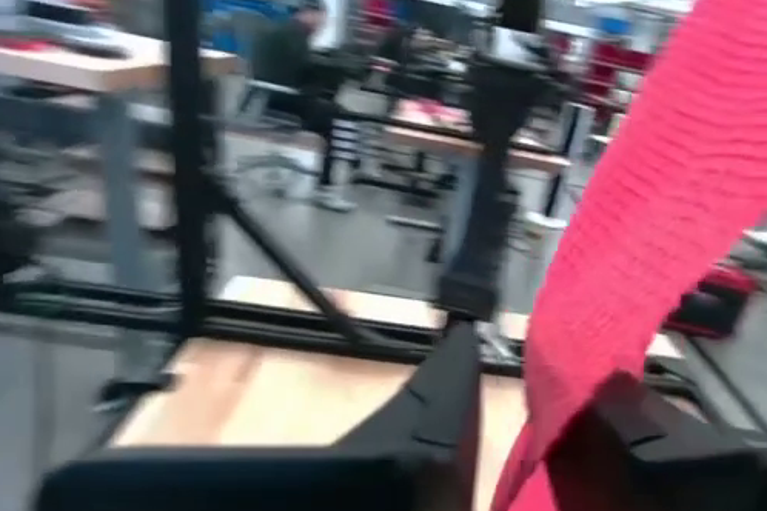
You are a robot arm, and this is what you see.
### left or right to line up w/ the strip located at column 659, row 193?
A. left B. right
B. right

